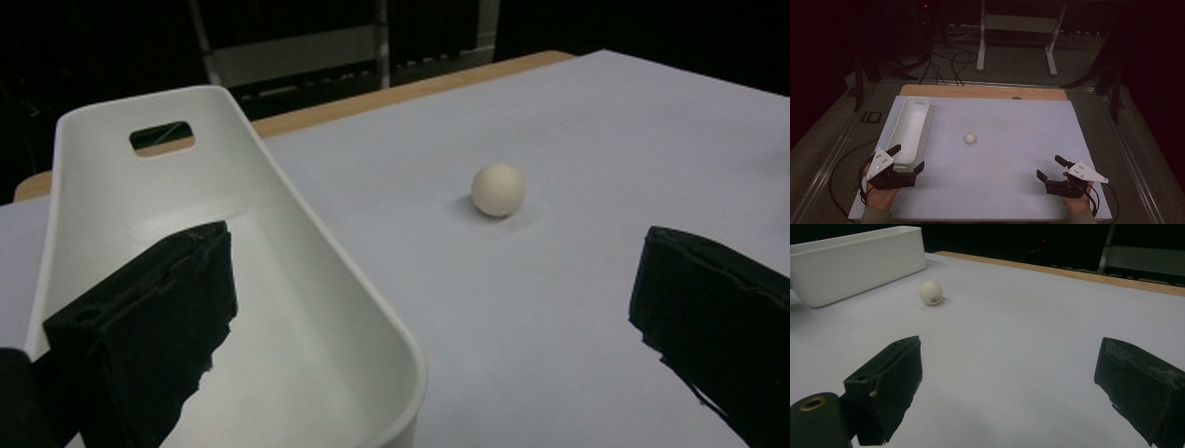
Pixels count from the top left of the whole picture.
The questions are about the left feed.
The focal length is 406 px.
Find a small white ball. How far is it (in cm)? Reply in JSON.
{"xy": [498, 189], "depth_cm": 29.4}
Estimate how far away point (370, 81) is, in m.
2.324
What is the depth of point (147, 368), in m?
0.063
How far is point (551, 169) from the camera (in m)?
0.372
